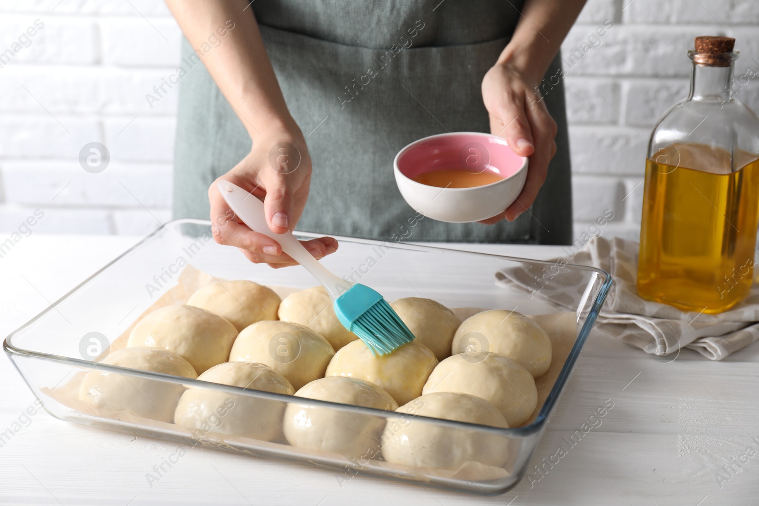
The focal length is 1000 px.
> What length does the small bowl have? (in inches) Digits only.
4.2
> What's the span of the glazed dough ball at (446, 438) along its longest direction? (in inches) Digits only.
3.2
> What is the depth value of the glazed dough ball at (446, 438)? (in inches) Digits only.
25.5
> Length of the straight line joining the pastry brush at (341, 290) and the glazed dough ball at (446, 438)? (in inches) Digits only.
6.9
